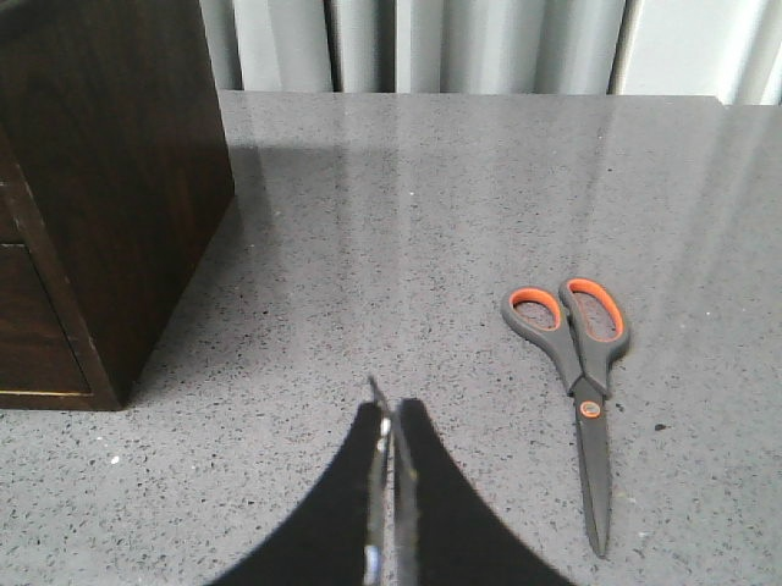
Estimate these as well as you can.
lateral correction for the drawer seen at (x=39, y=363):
left
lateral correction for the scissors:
right
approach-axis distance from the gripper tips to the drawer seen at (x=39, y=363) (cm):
19
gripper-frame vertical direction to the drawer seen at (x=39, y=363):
down
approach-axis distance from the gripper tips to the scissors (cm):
22
